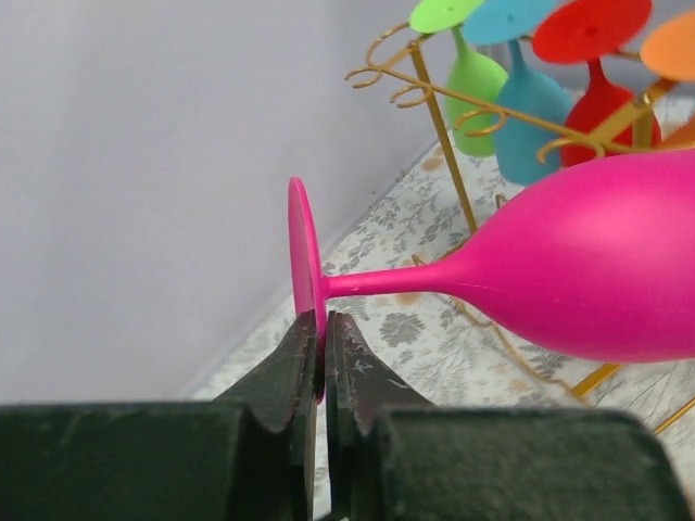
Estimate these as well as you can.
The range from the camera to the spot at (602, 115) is 374 mm.
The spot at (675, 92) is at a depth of 736 mm.
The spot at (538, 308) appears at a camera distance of 152 mm.
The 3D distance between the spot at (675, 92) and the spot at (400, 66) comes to 433 mm.
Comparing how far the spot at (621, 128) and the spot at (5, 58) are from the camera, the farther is the spot at (5, 58).
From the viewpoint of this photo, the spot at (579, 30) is 335 mm away.
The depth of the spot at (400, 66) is 801 mm.
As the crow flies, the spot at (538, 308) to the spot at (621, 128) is 179 mm.
